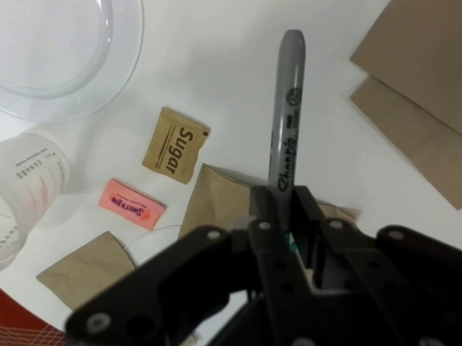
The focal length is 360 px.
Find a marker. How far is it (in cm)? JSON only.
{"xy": [291, 58], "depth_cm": 14.9}
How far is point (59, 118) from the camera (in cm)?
33.7
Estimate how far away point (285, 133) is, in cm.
15.6
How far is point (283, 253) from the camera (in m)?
0.104
